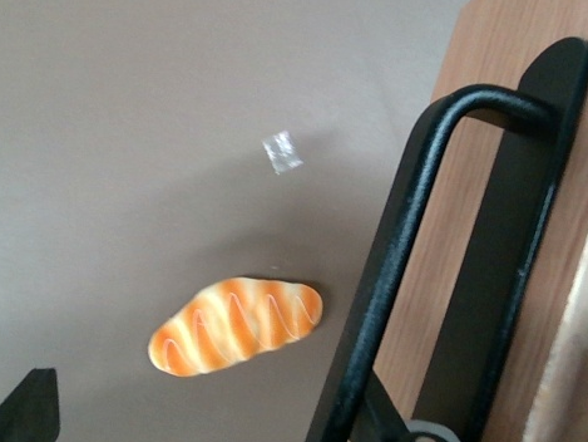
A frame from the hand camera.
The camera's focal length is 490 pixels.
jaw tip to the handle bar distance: 3.1 in
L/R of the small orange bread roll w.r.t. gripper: right
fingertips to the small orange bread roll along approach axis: 7.2 in
